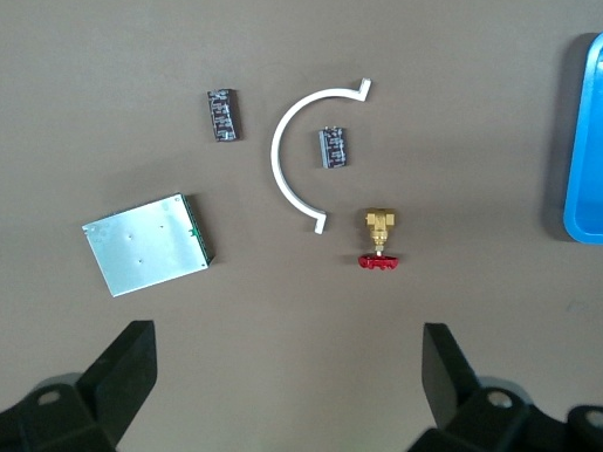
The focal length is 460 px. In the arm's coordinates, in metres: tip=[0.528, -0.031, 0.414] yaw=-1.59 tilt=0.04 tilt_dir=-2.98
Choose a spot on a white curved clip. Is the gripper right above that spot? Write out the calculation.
White curved clip: at (349, 94)
Going straight down, the gripper lands at: (307, 181)
Offset right in the image ≈ 0.053 m
Offset up in the image ≈ 0.108 m
Image right, in the arm's axes = (cos(yaw), sin(yaw)) = (cos(-1.59), sin(-1.59)) = (-0.019, -1.000)
Image up, in the arm's axes = (-sin(yaw), cos(yaw)) = (1.000, -0.019)
Move = offset right · image right + offset up · image up = 0.053 · (-0.019, -1.000) + 0.108 · (1.000, -0.019) = (0.107, -0.055) m
Target = tip + move = (0.528, -0.031) + (0.107, -0.055) = (0.635, -0.086) m
Distance to move = √(0.107² + (-0.055)²) = 0.120 m
Lined up (within 0.02 m)? 0.120 ≥ 0.02, so no
